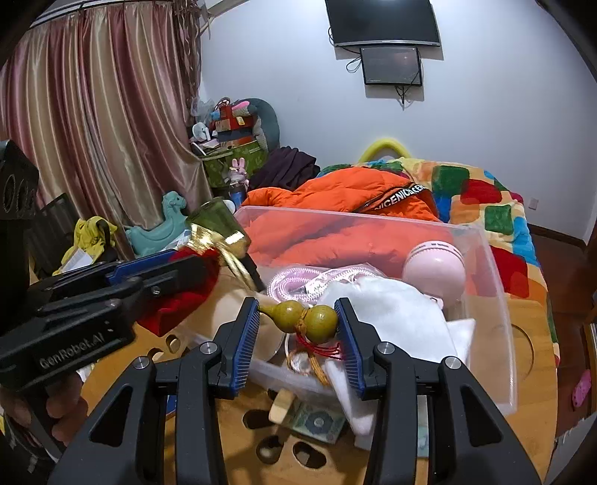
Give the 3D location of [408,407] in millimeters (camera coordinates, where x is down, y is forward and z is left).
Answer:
(45, 47, -32)

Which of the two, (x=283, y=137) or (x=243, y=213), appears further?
(x=283, y=137)

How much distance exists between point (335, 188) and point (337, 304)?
273 millimetres

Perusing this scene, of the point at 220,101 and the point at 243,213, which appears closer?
the point at 243,213

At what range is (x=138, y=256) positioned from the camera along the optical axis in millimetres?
1448

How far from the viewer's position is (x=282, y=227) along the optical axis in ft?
0.82

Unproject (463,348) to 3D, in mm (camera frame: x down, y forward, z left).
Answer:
(59, 99, -100)

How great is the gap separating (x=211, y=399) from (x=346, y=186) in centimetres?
34.5

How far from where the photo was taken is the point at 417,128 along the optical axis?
128.9cm

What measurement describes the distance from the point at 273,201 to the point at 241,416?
395mm

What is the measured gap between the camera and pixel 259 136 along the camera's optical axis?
1.69 m

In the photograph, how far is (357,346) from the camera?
3.08 inches

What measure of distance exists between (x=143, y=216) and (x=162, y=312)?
6.101ft

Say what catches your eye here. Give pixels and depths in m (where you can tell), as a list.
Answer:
- pouch (179, 302): 0.120 m
- pink round gadget (435, 267): 0.161 m
- wooden table (522, 336)
- pink cord (299, 282)
- wooden block (282, 405): 0.119 m
- small yellow-green gourd charm (310, 317): 0.102 m

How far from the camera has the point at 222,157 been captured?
1606 millimetres

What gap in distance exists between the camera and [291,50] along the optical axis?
50.58 inches

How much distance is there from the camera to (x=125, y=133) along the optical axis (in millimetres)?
1203
